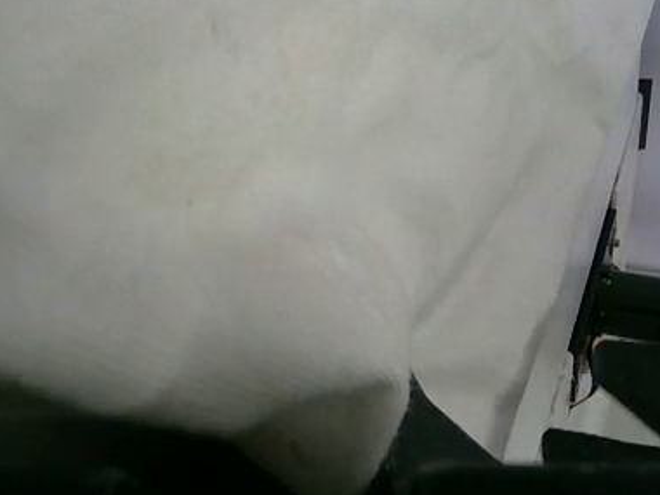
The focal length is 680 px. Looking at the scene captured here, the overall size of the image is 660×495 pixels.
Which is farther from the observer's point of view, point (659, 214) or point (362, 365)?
point (659, 214)

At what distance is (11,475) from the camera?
0.036 meters

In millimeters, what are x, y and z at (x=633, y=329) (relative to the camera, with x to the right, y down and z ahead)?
(273, 73, 591)

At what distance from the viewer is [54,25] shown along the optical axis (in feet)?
0.230

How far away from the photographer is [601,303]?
23.54 inches

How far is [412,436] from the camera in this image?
0.296ft

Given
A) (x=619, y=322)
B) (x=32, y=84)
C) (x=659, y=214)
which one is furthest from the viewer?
(x=659, y=214)

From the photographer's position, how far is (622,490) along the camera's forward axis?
1.30 inches

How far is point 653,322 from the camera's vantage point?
1.906 feet

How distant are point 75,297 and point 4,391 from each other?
0.040 feet

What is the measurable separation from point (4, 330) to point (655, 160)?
0.910m

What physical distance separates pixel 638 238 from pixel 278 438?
3.209ft

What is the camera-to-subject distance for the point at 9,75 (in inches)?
2.65

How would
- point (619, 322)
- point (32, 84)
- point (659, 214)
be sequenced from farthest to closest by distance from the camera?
point (659, 214)
point (619, 322)
point (32, 84)

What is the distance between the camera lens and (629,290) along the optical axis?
1.933ft

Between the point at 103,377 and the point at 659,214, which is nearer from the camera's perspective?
the point at 103,377

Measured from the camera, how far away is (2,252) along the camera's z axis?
0.068 m

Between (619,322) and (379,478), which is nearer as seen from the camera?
(379,478)

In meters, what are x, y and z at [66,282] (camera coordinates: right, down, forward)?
(-0.027, 0.004, 0.072)

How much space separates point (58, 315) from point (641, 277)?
0.607 meters

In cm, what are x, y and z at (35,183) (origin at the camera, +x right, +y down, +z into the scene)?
(-2.9, -0.6, 7.0)
